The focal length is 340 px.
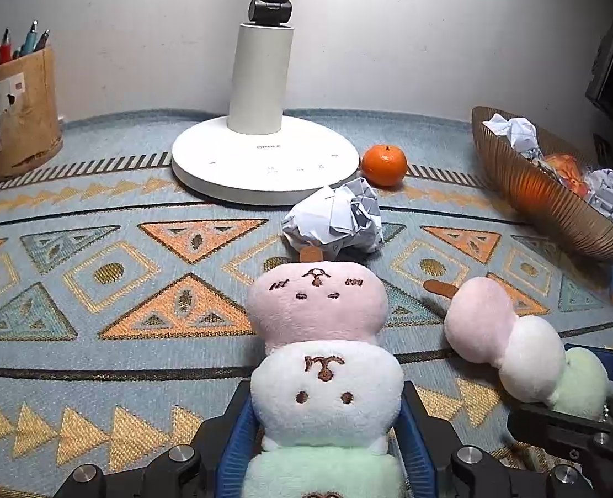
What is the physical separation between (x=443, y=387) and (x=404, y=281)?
71 millimetres

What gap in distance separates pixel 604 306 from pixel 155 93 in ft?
1.629

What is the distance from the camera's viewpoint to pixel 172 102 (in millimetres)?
329

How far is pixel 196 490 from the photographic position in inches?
2.41

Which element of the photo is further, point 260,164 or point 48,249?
point 260,164

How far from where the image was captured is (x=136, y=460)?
0.100 metres

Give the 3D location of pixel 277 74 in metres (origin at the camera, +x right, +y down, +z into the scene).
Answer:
(-0.025, -0.149, 0.260)

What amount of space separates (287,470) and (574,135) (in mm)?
600

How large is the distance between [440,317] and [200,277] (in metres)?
0.135

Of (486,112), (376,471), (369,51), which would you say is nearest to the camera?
(376,471)

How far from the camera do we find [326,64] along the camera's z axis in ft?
1.079

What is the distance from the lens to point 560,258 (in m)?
0.260

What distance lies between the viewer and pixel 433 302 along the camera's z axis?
0.615 ft

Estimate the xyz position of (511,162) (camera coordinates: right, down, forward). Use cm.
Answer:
(17.0, -8.0, 24.4)

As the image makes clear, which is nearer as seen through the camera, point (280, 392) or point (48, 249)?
point (280, 392)

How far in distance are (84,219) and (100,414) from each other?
5.80 inches

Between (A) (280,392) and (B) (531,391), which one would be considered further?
(B) (531,391)

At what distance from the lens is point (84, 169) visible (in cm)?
25.3

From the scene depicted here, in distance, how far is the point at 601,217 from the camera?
0.188 metres

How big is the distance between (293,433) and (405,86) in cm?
38.1

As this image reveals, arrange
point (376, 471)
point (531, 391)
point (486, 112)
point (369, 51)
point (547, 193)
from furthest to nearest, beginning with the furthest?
point (486, 112) → point (369, 51) → point (547, 193) → point (531, 391) → point (376, 471)

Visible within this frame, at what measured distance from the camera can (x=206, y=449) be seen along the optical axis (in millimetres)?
74

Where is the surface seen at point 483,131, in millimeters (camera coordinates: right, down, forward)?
(160, -115, 273)
